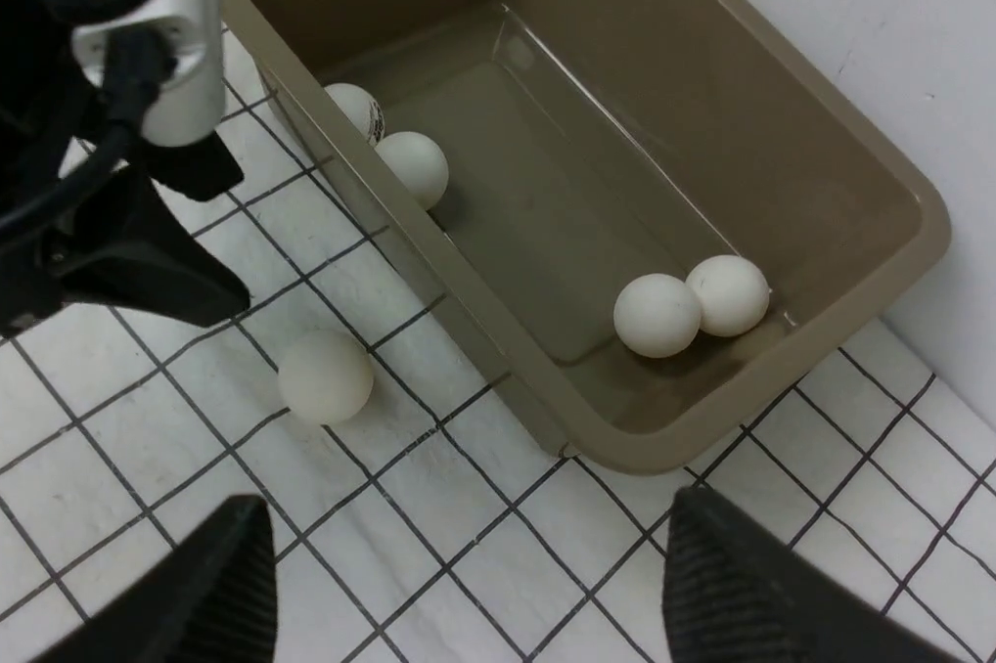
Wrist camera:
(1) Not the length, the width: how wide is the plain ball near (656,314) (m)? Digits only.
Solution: 0.040
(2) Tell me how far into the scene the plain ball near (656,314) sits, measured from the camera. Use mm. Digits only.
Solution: 407
